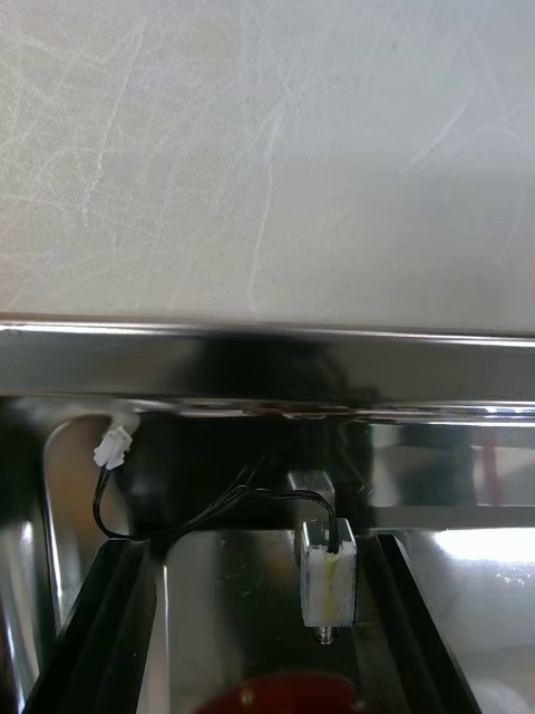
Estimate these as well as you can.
Estimate depth: point (346,483). Tell me briefly. I'd estimate 4.1 inches.
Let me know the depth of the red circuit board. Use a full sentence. I can't find the red circuit board in this picture.
Where in the image do you see a white plug, and how far from the camera (in inches)? (114,449), 4.0 inches
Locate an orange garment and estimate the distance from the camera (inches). I can't find the orange garment in this picture.
